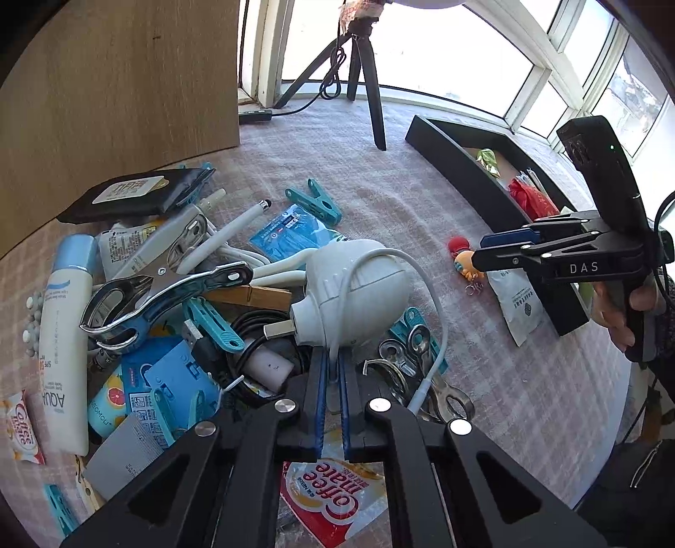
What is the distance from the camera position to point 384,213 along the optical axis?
23.8 cm

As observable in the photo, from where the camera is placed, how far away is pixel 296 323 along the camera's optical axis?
117mm

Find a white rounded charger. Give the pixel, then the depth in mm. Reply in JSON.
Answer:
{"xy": [355, 291], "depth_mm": 118}

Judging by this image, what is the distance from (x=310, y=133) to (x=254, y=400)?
310 millimetres

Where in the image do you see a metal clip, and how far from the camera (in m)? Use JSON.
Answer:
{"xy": [160, 295], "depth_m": 0.113}

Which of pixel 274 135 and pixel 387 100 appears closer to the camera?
pixel 274 135

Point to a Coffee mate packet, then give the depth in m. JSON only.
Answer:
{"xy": [333, 502], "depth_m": 0.101}

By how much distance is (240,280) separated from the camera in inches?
5.33

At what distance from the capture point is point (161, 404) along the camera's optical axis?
103 mm

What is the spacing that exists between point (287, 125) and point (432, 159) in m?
0.20

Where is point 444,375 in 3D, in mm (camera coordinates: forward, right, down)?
(169, 81, 66)

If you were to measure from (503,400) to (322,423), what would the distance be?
0.584 ft

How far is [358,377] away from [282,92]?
424mm

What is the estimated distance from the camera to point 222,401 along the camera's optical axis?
4.28 inches

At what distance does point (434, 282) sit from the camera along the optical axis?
0.687ft

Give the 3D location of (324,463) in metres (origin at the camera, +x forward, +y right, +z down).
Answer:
(0.116, -0.005, 0.096)

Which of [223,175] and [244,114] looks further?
[244,114]

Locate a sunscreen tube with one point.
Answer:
(63, 337)

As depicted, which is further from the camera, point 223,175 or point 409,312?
point 223,175

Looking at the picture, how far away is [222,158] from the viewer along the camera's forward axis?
23.9cm

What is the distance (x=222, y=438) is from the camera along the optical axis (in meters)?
0.06
